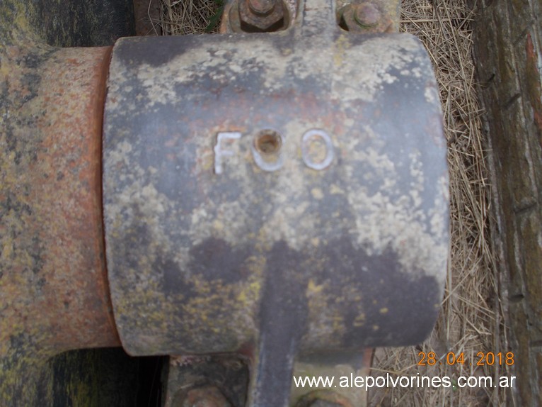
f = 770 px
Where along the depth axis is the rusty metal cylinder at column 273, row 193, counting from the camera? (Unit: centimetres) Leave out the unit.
46.3

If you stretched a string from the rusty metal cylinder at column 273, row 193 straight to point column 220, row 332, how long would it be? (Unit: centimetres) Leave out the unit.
10.1

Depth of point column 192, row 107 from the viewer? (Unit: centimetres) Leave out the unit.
47.8

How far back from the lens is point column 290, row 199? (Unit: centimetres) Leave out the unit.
46.3

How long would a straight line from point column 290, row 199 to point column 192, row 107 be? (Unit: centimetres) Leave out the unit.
8.5

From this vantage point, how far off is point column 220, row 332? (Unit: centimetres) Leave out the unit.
49.6

